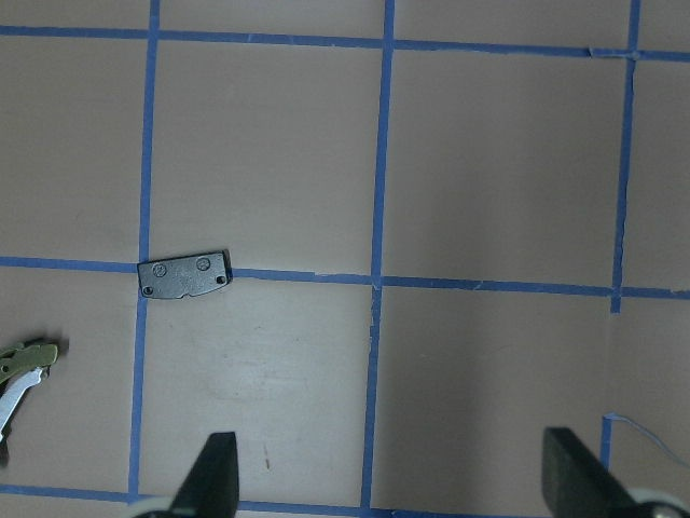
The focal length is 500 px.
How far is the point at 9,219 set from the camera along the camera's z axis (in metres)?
0.52

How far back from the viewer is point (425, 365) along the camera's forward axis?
51.1cm

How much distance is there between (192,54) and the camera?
0.51m

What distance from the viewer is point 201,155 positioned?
51.1 cm

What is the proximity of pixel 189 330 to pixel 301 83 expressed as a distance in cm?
27.7

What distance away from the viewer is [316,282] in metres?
0.51

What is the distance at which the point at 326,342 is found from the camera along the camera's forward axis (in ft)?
1.68

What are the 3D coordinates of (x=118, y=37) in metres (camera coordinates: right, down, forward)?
(-0.235, -0.229, 0.510)

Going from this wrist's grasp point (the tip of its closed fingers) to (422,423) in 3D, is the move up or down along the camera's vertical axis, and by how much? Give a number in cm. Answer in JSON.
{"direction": "down", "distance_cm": 10.9}

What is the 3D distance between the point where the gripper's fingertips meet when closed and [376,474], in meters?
0.39

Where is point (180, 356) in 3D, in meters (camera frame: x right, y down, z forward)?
(-0.172, 0.099, 0.515)

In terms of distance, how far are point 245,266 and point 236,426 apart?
16.6 cm

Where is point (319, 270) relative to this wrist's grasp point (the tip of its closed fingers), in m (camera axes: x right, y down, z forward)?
(-0.041, -0.048, 0.351)

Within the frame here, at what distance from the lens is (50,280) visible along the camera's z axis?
517mm

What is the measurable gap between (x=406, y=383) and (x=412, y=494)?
0.377 feet

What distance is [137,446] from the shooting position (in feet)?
1.70

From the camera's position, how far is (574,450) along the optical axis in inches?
5.06

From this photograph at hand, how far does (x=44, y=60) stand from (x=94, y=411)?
365mm

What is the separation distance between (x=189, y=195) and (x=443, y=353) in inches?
12.04

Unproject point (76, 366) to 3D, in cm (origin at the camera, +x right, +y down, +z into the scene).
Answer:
(-28.2, 10.9, 51.8)

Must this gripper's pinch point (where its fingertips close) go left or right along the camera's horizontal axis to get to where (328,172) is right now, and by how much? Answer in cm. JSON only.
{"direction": "left", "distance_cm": 3.2}

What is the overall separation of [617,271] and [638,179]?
95 mm
